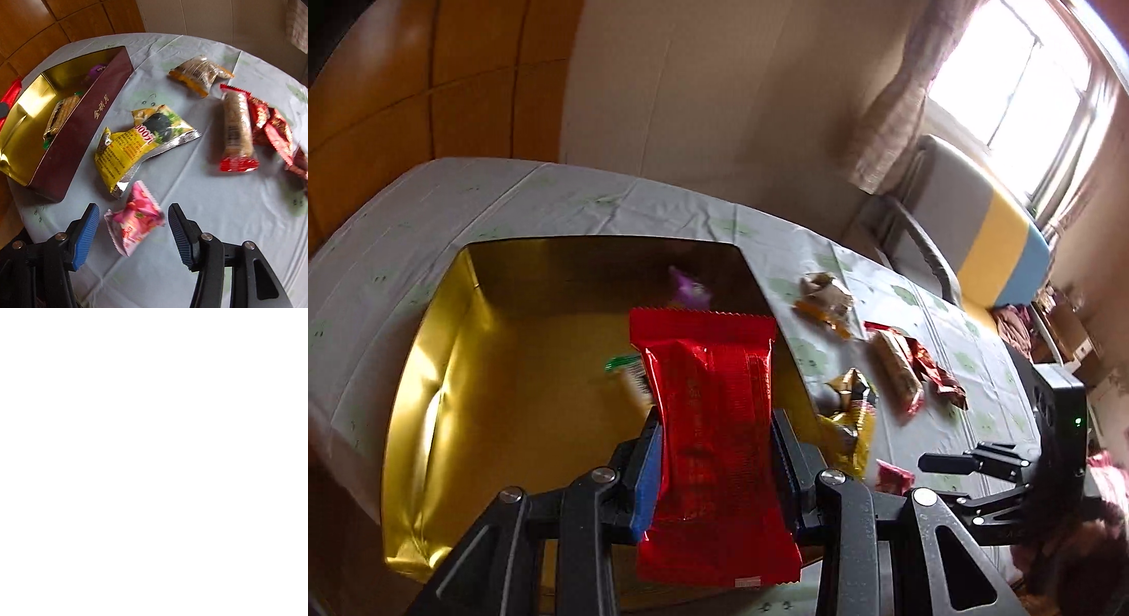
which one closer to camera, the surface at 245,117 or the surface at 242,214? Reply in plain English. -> In this photo, of the surface at 245,117 and the surface at 242,214, the one closer to the camera is the surface at 242,214.
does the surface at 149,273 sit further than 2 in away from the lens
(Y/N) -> Y
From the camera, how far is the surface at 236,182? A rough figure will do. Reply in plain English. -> From the lens, the surface at 236,182 is about 6 in away.
